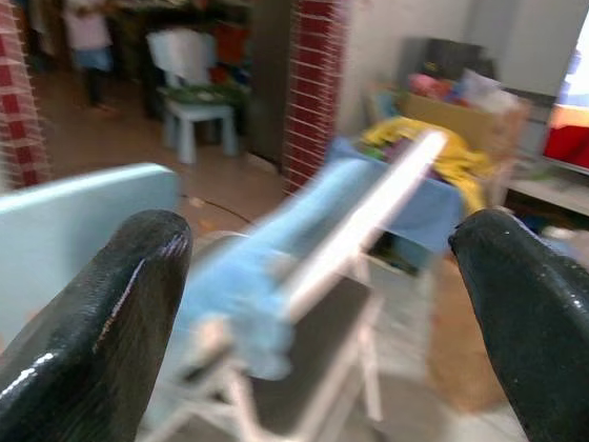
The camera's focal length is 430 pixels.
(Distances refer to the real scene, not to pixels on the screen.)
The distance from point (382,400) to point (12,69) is 1.03 m.
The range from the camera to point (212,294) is 0.40 m.
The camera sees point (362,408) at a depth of 0.98 m.
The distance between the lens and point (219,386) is 0.48 m.
